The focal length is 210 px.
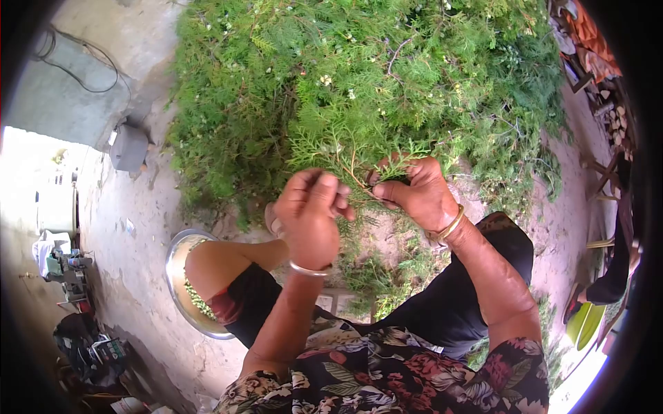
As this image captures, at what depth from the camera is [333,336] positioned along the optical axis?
1.059 ft

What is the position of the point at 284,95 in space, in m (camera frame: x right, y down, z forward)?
(-0.109, -0.297, 0.555)

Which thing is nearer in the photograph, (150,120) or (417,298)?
(417,298)

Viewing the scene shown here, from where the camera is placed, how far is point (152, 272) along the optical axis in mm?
941

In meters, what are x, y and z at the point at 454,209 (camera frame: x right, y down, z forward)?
(0.147, 0.012, 0.203)

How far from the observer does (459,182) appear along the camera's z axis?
64.0 cm

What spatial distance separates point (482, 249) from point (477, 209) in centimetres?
55.7

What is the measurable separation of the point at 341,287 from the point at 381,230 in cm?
24.8

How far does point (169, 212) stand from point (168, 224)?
0.218ft

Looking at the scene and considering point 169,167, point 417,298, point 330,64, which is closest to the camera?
point 417,298

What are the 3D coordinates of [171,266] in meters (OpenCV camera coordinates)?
(-0.680, 0.305, 0.744)

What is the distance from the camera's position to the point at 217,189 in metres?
0.723

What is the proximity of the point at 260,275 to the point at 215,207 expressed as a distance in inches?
22.40

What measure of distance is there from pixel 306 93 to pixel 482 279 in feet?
1.826

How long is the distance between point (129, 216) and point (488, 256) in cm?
182.7

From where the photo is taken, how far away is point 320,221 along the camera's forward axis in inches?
9.02

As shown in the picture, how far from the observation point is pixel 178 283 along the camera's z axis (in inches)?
29.51

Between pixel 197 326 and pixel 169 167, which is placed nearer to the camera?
pixel 197 326

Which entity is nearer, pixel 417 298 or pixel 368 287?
pixel 417 298

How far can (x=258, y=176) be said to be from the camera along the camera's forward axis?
2.673 feet

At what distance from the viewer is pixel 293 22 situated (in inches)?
15.56

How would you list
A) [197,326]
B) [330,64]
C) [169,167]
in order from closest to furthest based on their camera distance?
[330,64], [197,326], [169,167]

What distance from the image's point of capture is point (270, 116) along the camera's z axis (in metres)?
0.612
